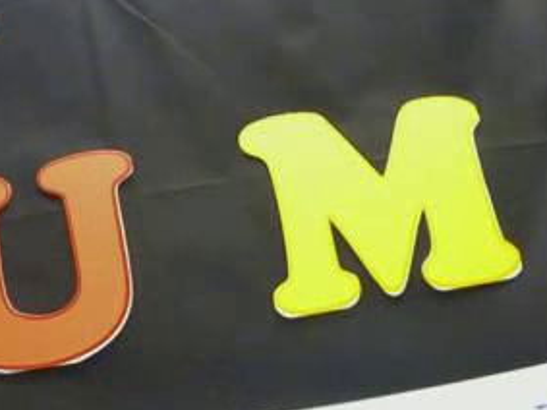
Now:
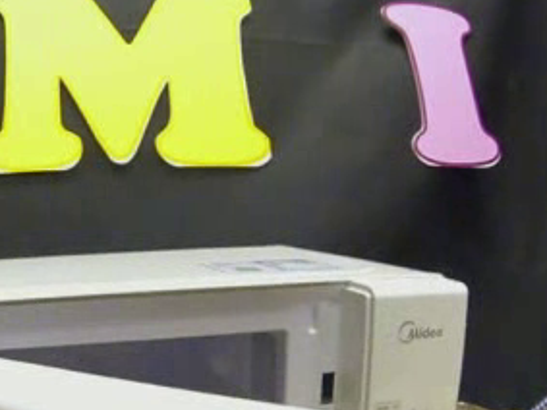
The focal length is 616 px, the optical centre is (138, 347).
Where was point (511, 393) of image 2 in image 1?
out of view
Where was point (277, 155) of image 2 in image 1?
[527, 264]
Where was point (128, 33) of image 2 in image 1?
[379, 164]
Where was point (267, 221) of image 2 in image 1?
[528, 326]
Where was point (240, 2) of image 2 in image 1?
[469, 113]
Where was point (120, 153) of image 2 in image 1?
[394, 286]
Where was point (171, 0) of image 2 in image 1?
[408, 122]
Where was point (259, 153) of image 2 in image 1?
[512, 265]
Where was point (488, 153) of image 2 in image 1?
out of view
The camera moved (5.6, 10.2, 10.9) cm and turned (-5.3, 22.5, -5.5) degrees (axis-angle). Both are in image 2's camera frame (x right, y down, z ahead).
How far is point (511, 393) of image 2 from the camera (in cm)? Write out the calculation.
Match in image 1: out of view, so can't triangulate
Depth by eye ≈ 81.5 cm
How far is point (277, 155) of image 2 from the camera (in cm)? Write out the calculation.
Match in image 1: (527, 264)
Lens distortion: too large to triangulate
Depth by eye ≈ 69.8 cm
